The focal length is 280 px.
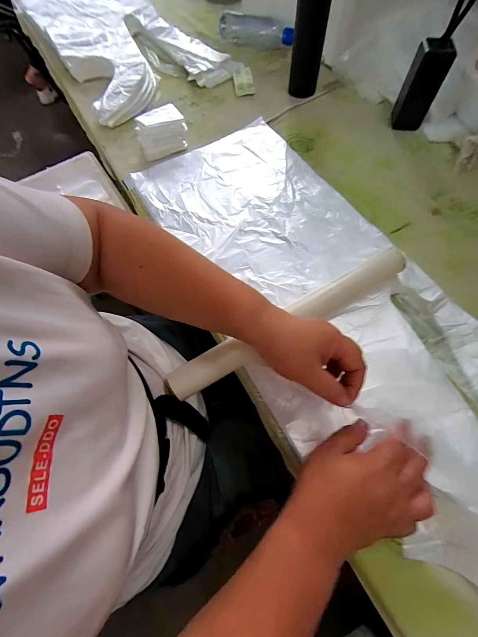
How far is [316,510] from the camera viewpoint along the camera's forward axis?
0.807 ft

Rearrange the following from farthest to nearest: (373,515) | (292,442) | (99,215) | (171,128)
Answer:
(171,128) > (292,442) > (99,215) > (373,515)

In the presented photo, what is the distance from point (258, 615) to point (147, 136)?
0.693 m

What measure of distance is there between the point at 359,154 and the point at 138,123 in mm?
440

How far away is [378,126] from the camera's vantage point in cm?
58.7

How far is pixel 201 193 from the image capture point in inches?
20.82

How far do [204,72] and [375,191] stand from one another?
52.3 centimetres

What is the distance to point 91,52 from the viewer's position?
2.331 feet

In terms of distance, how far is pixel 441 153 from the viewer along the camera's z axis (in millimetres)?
553

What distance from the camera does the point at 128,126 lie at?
2.050ft

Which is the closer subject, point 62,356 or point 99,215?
point 62,356

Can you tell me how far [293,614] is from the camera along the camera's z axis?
0.683ft

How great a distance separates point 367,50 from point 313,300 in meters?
0.630

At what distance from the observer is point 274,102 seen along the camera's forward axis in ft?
2.106

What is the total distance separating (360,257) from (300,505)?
35.6 centimetres

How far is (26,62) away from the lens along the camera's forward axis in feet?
5.586

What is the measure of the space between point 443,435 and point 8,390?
41.9 centimetres

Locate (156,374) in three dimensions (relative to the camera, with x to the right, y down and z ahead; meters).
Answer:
(-0.108, 0.074, 0.370)

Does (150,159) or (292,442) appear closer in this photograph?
(292,442)

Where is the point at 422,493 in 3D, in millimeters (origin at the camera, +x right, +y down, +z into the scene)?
(177, 168, 271)

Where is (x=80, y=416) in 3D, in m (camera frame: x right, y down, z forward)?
(-0.121, 0.075, 0.216)

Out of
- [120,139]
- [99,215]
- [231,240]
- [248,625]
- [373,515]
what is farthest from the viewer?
[120,139]

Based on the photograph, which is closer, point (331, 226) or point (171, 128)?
point (331, 226)
